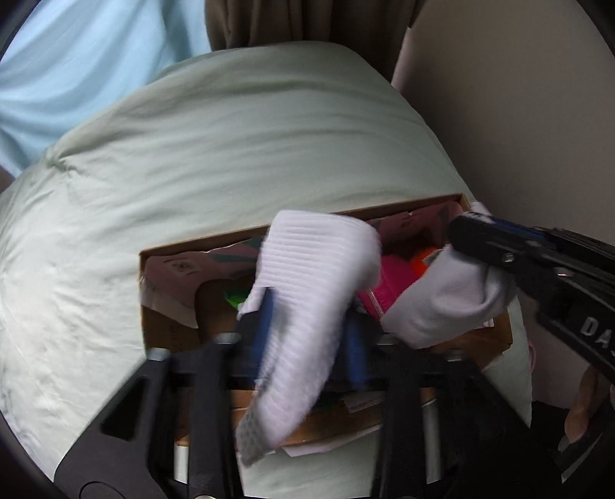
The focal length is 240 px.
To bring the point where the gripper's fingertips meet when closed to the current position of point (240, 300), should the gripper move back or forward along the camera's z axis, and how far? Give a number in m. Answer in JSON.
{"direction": "forward", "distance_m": 0.084}

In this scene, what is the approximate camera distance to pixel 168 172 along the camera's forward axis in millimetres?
309

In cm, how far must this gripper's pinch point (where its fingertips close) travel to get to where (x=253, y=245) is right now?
8.3

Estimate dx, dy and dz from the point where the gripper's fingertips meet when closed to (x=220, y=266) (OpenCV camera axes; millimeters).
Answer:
(-83, -6, 84)

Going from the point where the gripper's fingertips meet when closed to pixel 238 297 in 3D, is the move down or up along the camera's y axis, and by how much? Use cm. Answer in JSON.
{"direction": "down", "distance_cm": 2.5}

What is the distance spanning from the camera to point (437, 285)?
11.0 cm

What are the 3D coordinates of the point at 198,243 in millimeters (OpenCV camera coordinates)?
(-86, 6, 174)

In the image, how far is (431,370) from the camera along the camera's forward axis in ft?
0.21

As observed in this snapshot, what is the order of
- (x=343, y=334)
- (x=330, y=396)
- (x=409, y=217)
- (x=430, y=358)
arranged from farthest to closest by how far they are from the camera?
(x=409, y=217) > (x=330, y=396) > (x=343, y=334) > (x=430, y=358)

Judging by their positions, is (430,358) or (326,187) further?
(326,187)

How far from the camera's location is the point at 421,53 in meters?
0.44

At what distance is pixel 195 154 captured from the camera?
12.63 inches

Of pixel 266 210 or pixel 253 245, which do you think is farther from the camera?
pixel 266 210

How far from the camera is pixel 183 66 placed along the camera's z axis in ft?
1.19

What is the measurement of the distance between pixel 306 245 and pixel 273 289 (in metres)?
0.03

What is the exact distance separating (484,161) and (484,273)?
48.7 centimetres

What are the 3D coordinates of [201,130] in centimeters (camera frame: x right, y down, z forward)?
(-17.7, -17.8, 33.8)

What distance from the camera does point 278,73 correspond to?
0.37 metres

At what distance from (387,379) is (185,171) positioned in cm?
35.4

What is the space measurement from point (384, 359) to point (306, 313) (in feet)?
0.13

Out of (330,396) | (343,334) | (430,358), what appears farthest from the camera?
(330,396)

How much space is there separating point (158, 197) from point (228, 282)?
17.6 centimetres

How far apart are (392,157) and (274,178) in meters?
0.18

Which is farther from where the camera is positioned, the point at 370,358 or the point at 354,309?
the point at 354,309

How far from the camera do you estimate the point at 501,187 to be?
381mm

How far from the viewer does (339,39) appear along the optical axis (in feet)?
1.65

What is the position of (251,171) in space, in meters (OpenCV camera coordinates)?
(-0.077, -0.091, 0.313)
